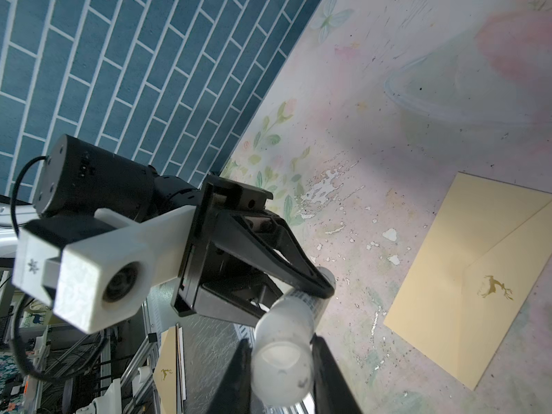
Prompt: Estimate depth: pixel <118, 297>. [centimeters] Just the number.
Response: 10.4

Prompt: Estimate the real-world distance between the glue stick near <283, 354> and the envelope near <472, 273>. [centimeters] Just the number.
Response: 30.8

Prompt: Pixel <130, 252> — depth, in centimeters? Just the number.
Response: 10.3

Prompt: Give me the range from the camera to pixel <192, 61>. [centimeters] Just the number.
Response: 58.1

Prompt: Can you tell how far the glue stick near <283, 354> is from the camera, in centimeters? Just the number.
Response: 8.4

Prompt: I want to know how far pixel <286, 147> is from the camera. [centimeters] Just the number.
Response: 55.1

